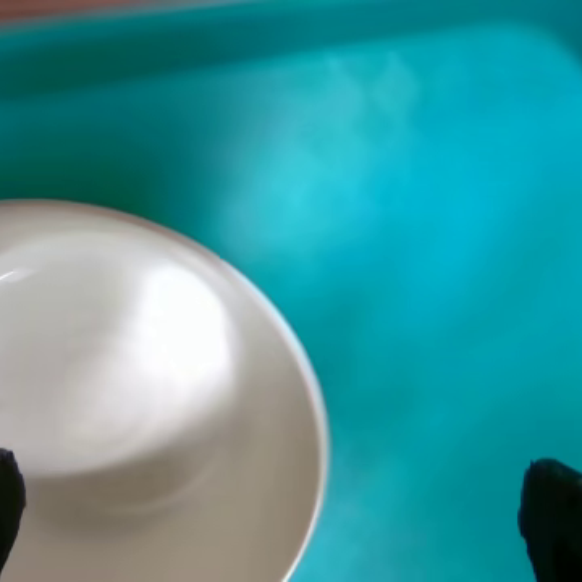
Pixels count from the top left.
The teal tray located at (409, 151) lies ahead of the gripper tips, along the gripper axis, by 0.087 metres.
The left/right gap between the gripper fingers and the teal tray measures 0.041 metres to the right.
